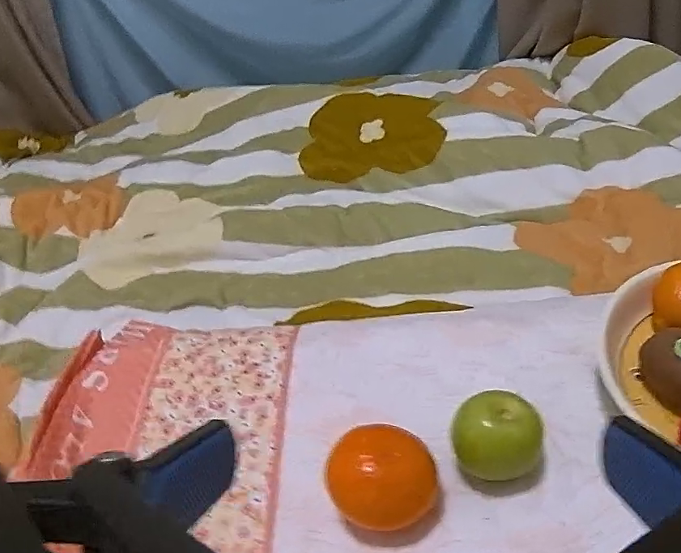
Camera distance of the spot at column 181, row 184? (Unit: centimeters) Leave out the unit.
104.4
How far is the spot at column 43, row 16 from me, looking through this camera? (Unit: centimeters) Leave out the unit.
131.2
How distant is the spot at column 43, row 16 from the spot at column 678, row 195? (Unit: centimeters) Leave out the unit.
147.7
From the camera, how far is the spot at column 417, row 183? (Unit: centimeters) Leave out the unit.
92.3
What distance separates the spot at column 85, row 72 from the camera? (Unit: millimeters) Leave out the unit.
1501
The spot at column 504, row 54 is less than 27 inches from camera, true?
No.
